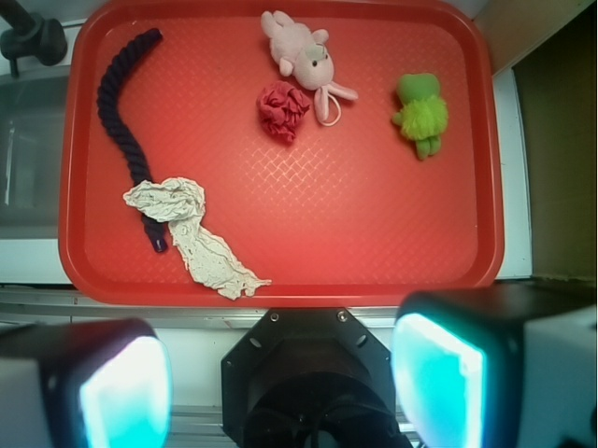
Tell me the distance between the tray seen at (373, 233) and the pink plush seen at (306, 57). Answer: 170 mm
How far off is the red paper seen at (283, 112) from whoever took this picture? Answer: 256 mm
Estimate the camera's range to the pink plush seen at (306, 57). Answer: 266 mm
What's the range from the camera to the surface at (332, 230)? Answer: 288 mm
